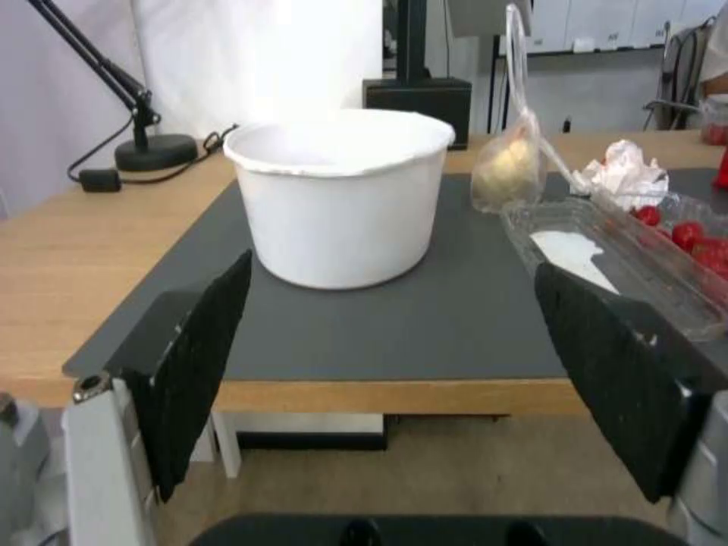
distance from camera to the point at x=569, y=484	108 centimetres
depth of the point at x=593, y=396	10 centimetres
lens-to-point at x=481, y=384 distance	25 centimetres
the point at x=593, y=396 distance from the point at x=481, y=384	16 centimetres
lens-to-point at x=353, y=83 distance	83 centimetres
straight-line distance the point at x=553, y=499 to the point at x=569, y=484	7 centimetres
the point at x=64, y=356 distance to camera	28 centimetres
